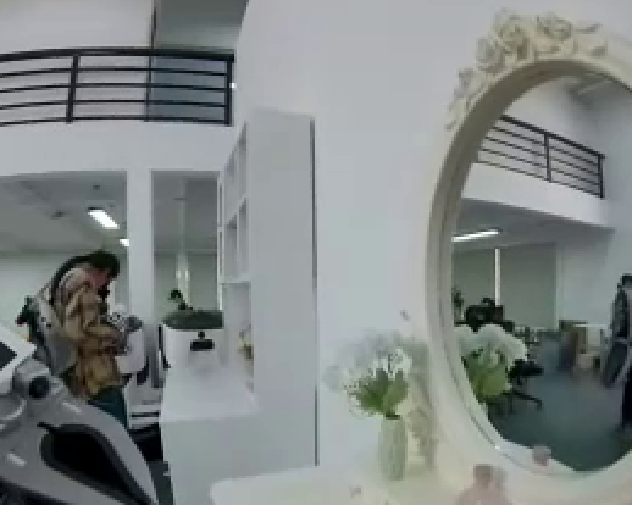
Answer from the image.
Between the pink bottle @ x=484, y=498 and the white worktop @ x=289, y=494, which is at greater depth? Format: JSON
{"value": "white worktop"}
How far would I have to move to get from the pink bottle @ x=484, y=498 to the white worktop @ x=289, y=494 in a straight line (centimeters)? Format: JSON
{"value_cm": 45.3}
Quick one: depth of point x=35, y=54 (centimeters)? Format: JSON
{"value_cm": 299.8}
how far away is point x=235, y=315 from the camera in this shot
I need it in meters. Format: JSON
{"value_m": 1.975}
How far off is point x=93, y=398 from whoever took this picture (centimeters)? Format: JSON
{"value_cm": 160.7}
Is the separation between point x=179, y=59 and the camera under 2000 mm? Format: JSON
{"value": false}
